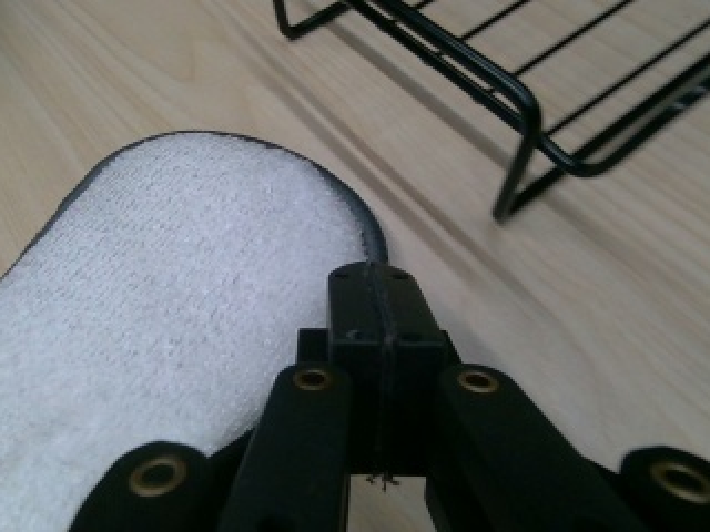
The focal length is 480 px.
**What's the distance to the surface at [32, 389] from the camera position?**
around 11.2 centimetres

**What's the distance to the surface at [333, 100] from the camera position?**
around 16.4 centimetres

**What's the distance to the surface at [318, 52] from the camera position?**
around 17.6 centimetres

**What's the distance to the surface at [706, 448] from the camera position?**
around 11.3 centimetres

**What's the distance to the surface at [617, 222] from the camera position?**
around 13.9 centimetres

**What's the distance to the surface at [533, 131] from the camera position?**
around 10.5 centimetres

**From this vantage point, how far off is the surface at [453, 87]?**
around 16.5 centimetres

**I'm wondering how far the surface at [32, 389] is from the surface at [318, 52].**
around 14.2 centimetres

